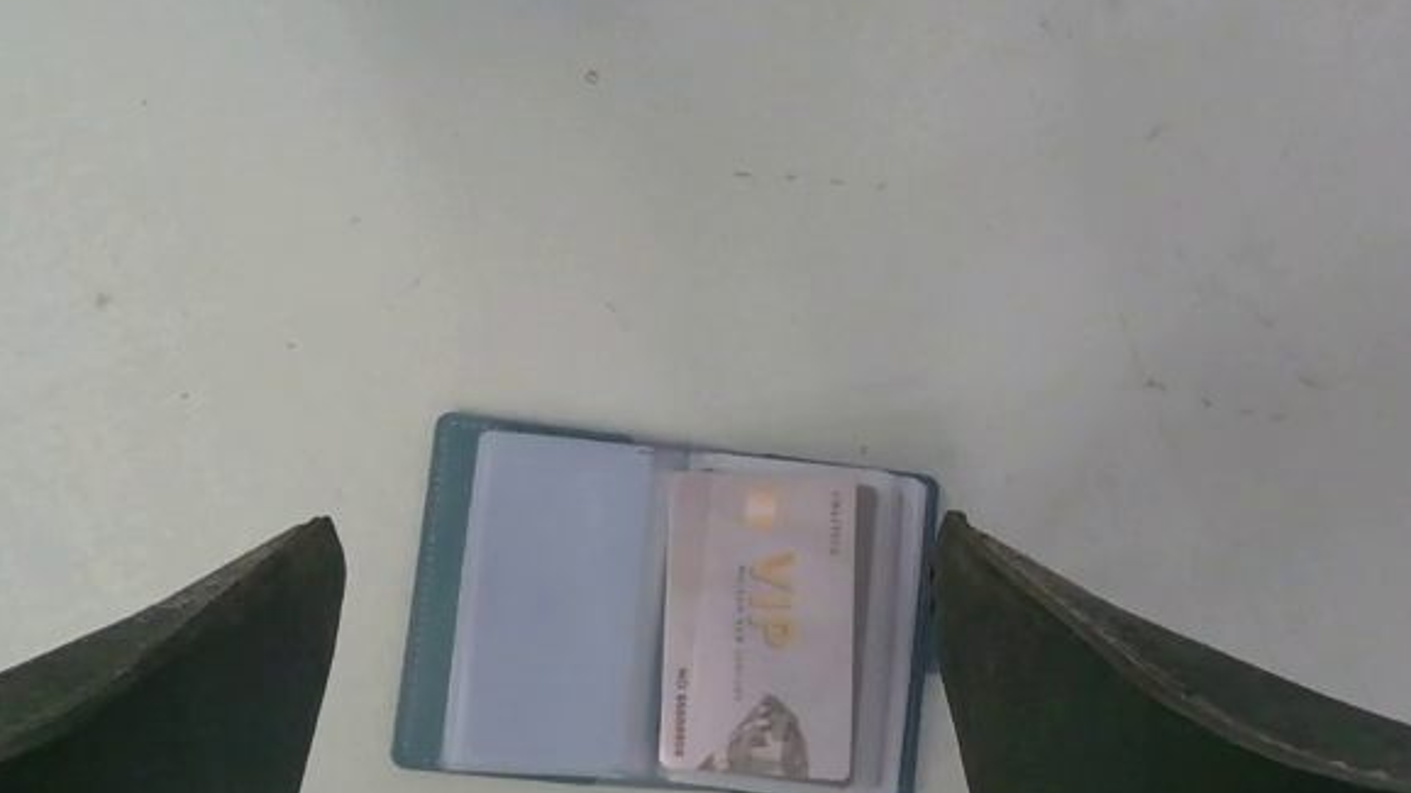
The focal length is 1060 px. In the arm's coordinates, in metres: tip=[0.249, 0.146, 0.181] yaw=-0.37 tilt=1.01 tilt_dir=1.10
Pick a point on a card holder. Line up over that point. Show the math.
Card holder: pixel (530, 686)
Spot straight below the gripper: (547, 548)
Error right in the image ~ -0.005 m
Error up in the image ~ -0.040 m
Image right, in the arm's axes = (cos(yaw), sin(yaw)) = (cos(-0.37), sin(-0.37)) = (0.932, -0.362)
Image up, in the arm's axes = (-sin(yaw), cos(yaw)) = (0.362, 0.932)
Move = error right * image right + error up * image up = -0.005 * (0.932, -0.362) + (-0.040) * (0.362, 0.932) = (-0.019, -0.035) m
New position = tip + move = (0.249, 0.146) + (-0.019, -0.035) = (0.230, 0.111) m
Distance to move = sqrt((-0.019)**2 + (-0.035)**2) = 0.040 m
Lined up to begin with (within 0.02 m)? 0.040 >= 0.02, so no
